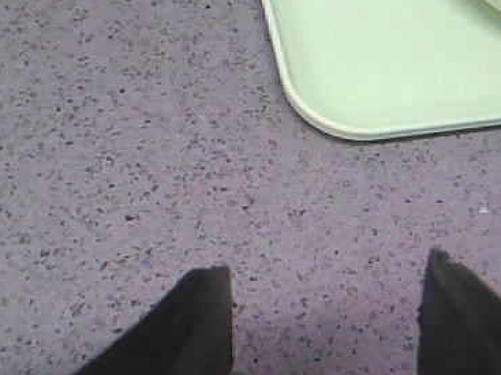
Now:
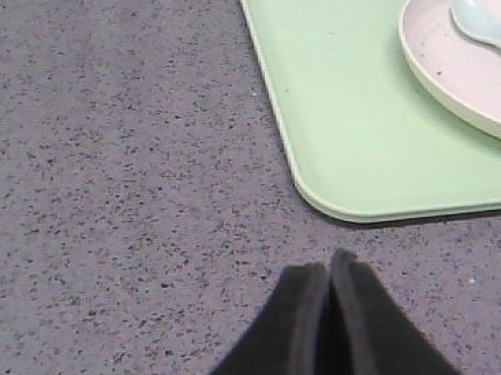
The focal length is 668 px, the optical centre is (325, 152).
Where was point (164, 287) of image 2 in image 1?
[129, 219]
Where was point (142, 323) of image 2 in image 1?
[104, 266]
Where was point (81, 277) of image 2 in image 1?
[30, 208]
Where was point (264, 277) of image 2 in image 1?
[246, 207]
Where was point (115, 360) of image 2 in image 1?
[73, 312]
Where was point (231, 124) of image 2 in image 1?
[208, 3]
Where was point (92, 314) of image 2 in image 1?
[44, 255]
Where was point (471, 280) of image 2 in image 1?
[484, 209]
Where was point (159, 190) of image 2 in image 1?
[120, 93]
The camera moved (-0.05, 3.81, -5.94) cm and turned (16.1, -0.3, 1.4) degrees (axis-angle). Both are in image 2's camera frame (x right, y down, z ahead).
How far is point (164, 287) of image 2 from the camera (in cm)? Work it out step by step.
In image 1: (129, 219)
Lens distortion: small
Without the rotation = (129, 219) rotated by (-16.1, 0.3, -1.4) degrees = (123, 425)
Shift in y = 425 - 287 = 138 px
Pixels from centre = 425 - 152 = 273 px
Depth = (focal length · move down - pixels from centre · move ahead) / shift = (668 · 3.81 - 273 · (-5.94)) / 138 = (2545.08 - (-1621.62)) / 138 = 4166.7 / 138 = 30.2 cm
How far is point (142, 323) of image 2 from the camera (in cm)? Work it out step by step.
In image 1: (104, 266)
Lens distortion: small
Without the rotation = (104, 266) rotated by (-16.1, 0.3, -1.4) degrees = (92, 480)
Shift in y = 480 - 323 = 157 px
Pixels from centre = 480 - 152 = 328 px
Depth = (focal length · move down - pixels from centre · move ahead) / shift = (668 · 3.81 - 328 · (-5.94)) / 157 = (2545.08 - (-1948.32)) / 157 = 4493.4 / 157 = 28.6 cm
